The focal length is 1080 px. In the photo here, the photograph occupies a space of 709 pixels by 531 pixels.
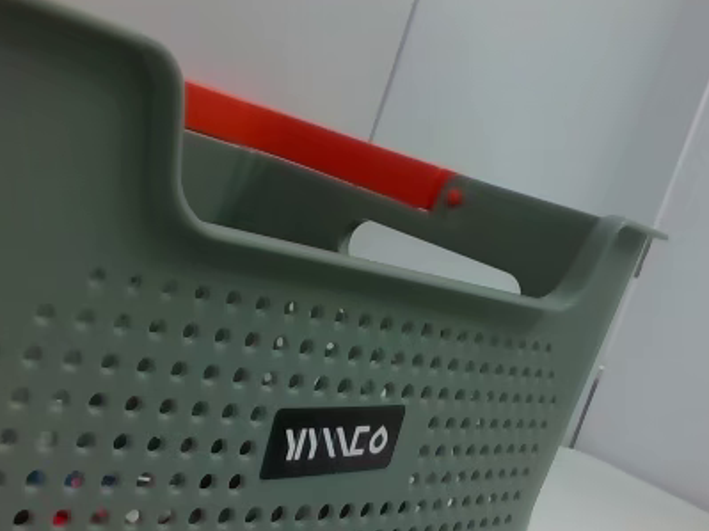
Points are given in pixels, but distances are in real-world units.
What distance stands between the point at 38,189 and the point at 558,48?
592mm

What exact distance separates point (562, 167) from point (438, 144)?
0.495 ft

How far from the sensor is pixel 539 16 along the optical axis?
2.420 feet

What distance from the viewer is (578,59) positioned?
0.786 m

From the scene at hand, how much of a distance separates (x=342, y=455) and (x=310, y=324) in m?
0.050

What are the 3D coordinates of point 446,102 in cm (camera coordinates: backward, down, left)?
(-70.1, -10.4, -5.9)

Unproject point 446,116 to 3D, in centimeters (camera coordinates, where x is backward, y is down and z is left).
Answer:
(-70.5, -9.6, -5.9)

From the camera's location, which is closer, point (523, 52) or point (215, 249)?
point (215, 249)

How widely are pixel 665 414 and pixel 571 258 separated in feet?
1.640

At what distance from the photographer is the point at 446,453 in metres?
0.367

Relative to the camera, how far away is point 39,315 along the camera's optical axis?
238 mm

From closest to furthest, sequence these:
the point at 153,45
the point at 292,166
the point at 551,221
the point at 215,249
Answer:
1. the point at 153,45
2. the point at 215,249
3. the point at 551,221
4. the point at 292,166

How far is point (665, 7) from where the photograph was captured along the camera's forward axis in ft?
2.767

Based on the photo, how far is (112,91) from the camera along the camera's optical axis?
0.758ft

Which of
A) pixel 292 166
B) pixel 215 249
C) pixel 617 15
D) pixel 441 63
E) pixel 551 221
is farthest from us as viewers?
pixel 617 15

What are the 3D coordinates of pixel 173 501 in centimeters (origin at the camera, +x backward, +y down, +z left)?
(-28.2, 6.2, 4.8)

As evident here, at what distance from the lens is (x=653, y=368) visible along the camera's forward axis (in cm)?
93.7

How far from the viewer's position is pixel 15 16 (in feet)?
0.696

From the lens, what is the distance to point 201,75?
21.94 inches

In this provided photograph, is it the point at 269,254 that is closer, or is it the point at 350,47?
the point at 269,254

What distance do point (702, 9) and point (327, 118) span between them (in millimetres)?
402

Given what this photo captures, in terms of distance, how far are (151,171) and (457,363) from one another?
0.481 feet
